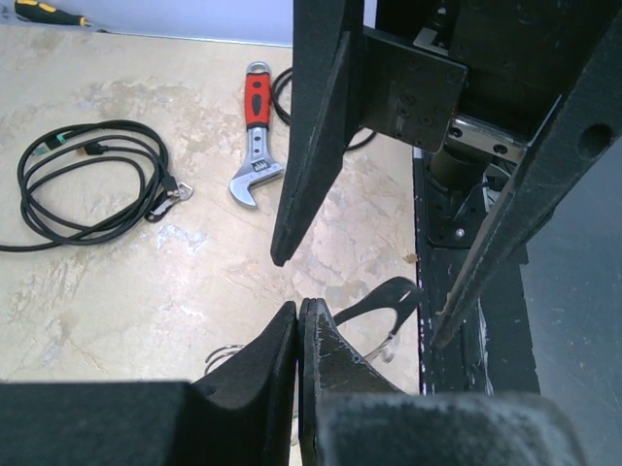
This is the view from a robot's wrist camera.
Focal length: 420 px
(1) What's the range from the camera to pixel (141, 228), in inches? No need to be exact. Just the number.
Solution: 19
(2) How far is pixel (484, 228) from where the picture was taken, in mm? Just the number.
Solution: 134
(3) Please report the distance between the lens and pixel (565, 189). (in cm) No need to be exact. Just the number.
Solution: 12
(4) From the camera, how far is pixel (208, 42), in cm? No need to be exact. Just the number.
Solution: 65
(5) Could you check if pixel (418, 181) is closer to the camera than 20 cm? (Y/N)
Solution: N.
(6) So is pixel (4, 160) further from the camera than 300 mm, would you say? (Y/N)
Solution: Y.
